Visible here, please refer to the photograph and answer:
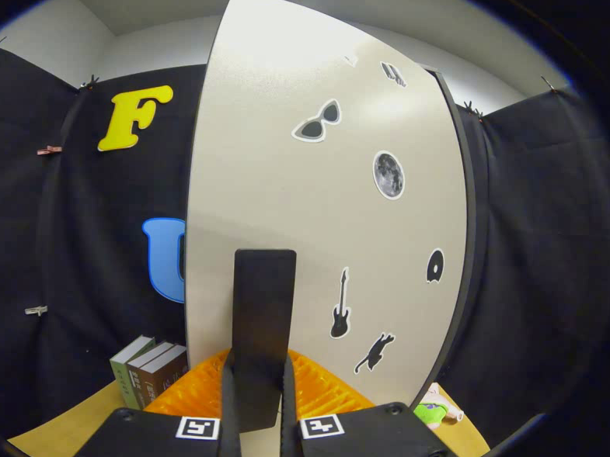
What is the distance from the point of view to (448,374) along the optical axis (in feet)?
2.65

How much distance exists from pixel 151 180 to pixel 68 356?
2.551 ft

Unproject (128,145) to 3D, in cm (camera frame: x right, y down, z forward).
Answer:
(-54.0, -32.1, 62.7)

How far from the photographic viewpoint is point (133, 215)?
2.034 ft

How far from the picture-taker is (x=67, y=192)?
21.98 inches

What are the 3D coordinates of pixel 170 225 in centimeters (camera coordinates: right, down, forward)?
(-37.1, -1.5, 63.9)

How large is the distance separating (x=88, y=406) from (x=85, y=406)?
10mm

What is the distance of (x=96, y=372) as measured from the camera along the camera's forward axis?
0.51 m

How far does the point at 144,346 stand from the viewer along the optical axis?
394 millimetres

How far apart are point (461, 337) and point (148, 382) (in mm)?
1112

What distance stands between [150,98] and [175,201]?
18.14 inches

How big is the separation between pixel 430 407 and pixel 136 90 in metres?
1.49

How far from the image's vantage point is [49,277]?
0.49 meters

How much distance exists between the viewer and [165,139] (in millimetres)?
650

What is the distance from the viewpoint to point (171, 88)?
65.9 cm

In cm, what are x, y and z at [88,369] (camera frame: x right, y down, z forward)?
(-71.5, 55.6, 49.6)

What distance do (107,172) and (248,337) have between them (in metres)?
0.82

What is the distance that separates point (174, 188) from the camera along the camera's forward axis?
0.65 metres
